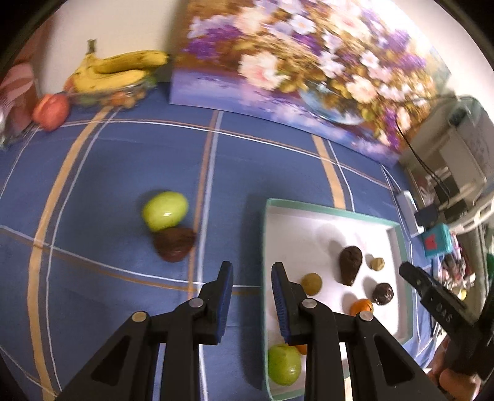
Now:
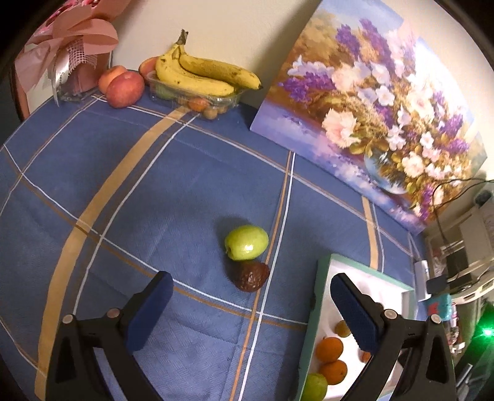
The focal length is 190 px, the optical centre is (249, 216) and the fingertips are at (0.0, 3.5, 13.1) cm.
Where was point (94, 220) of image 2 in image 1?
[44, 235]
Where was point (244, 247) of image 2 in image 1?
[161, 215]
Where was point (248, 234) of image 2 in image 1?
[163, 201]
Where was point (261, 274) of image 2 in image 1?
[182, 240]
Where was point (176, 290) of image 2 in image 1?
[112, 276]
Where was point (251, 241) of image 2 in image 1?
[168, 208]
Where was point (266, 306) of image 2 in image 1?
[204, 274]
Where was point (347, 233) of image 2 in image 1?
[294, 176]
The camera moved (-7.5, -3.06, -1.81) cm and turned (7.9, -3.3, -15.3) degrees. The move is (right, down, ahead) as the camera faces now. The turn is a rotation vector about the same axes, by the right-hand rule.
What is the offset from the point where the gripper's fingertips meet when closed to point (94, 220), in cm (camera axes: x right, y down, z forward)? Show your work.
Match in image 1: (44, 235)
Lens distortion: too large to triangulate
Depth by eye ≈ 16.7 cm
Right of the camera ≈ -18.2 cm
Down from the camera ≈ 0.4 cm
Offset = (right, down, depth) − fingertips = (-18.2, 0.4, 16.7) − (0.0, 3.5, 13.1) = (-18.2, -3.1, 3.6) cm
Would closing now pinch that exact spot? no
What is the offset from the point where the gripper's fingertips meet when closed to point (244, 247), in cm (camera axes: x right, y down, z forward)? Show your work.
Match in image 1: (161, 215)
Lens distortion: too large to triangulate
Depth by eye ≈ 19.5 cm
Right of the camera = (x − centre x) × depth ÷ focal length = (244 − 249) × 19.5 ÷ 190 = -0.5 cm
Down from the camera = (y − centre y) × depth ÷ focal length = (247 − 216) × 19.5 ÷ 190 = 3.2 cm
Offset = (right, down, depth) − fingertips = (-0.5, 3.2, 19.5) − (0.0, 3.5, 13.1) = (-0.5, -0.3, 6.4) cm
Would closing now pinch that exact spot? no
